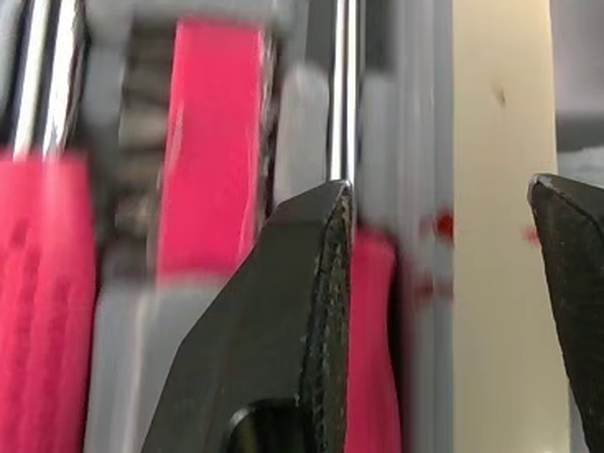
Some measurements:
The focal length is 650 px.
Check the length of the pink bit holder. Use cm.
I'd say 4.5 centimeters.
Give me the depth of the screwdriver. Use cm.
It's roughly 12.9 centimeters from the lens.
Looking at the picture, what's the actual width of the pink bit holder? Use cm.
I'd estimate 1.6 centimeters.
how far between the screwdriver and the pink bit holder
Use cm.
About 3.8 centimeters.
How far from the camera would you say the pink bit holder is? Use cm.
About 11.3 centimeters.
